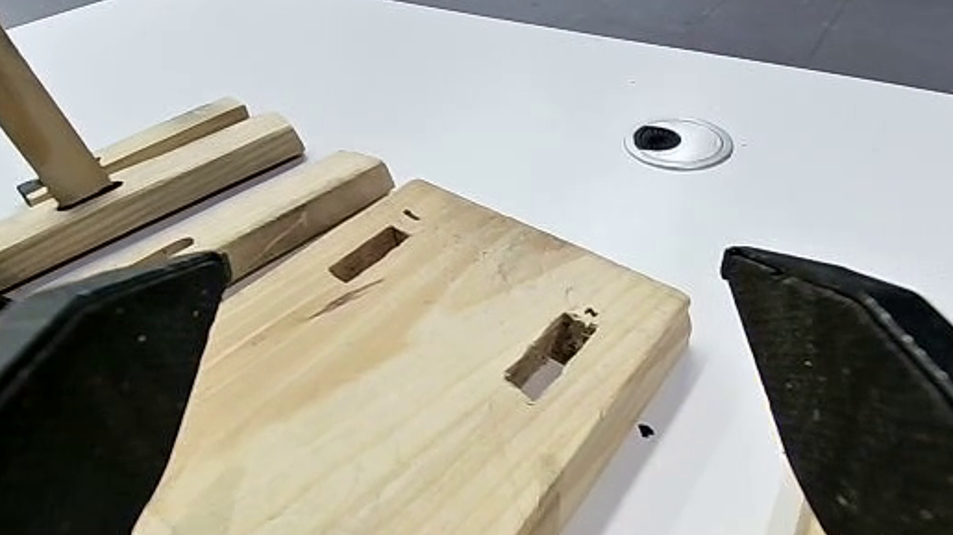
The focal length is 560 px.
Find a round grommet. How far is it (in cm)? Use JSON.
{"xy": [674, 143], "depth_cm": 31.6}
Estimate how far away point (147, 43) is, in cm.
54.6
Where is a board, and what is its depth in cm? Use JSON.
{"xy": [378, 471], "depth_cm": 15.3}
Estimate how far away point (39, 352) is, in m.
0.06
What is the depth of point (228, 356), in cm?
19.1
